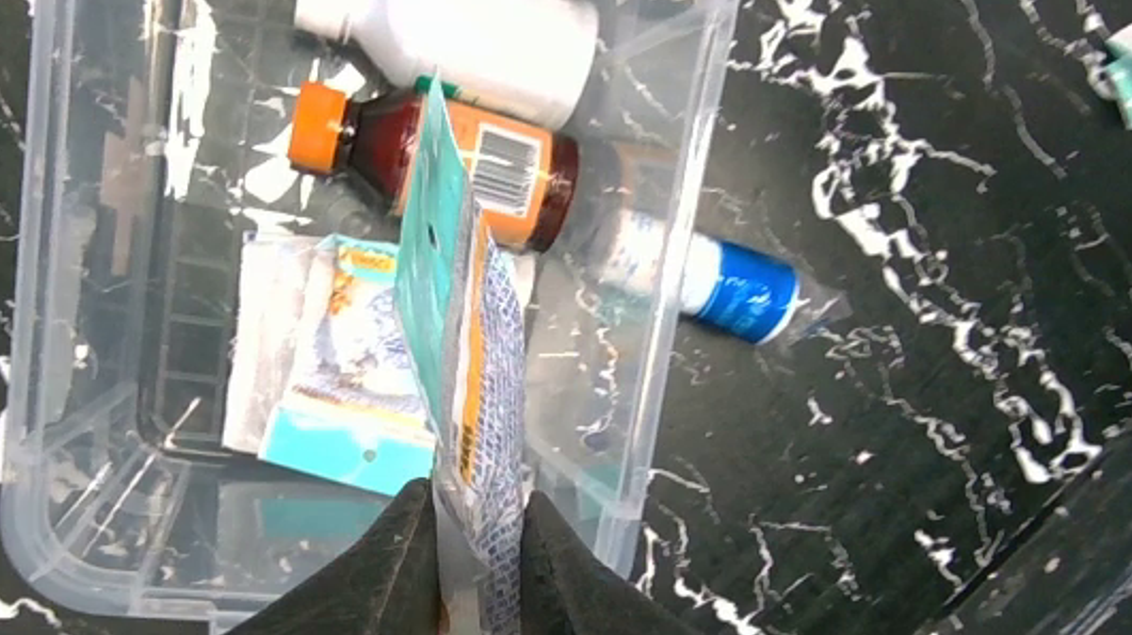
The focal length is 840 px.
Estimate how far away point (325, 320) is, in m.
0.30
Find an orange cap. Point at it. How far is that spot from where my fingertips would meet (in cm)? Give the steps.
Where the fingertips would meet: pixel (479, 508), depth ≈ 14.9 cm
Orange cap: pixel (318, 118), depth ≈ 27.7 cm
Ahead = object depth - fingertip depth = 27.7 - 14.9 = 12.8 cm
Right of the fingertips ≈ -5.5 cm
Down from the fingertips ≈ -11.3 cm
Straight-line distance = √(ahead² + right² + down²) = √(12.8² + (-5.5)² + (-11.3)²) = 17.9 cm
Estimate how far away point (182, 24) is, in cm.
29.6
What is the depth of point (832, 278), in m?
0.37
